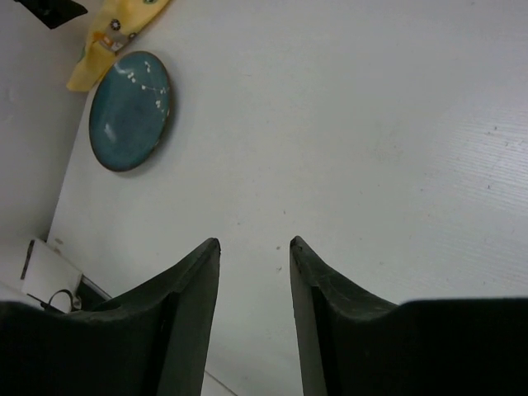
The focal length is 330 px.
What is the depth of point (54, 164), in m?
0.70
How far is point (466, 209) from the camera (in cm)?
32.2
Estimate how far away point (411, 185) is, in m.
0.35
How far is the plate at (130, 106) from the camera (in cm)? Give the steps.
Real size ≈ 21.0 cm
Edge pixels: (112, 170), (147, 52)
Apparent size = sqrt((147 - 112)^2 + (170 - 52)^2) = 123 px
Distance = focal length * real size / apparent size = 330 * 21.0 / 123 = 56.3 cm
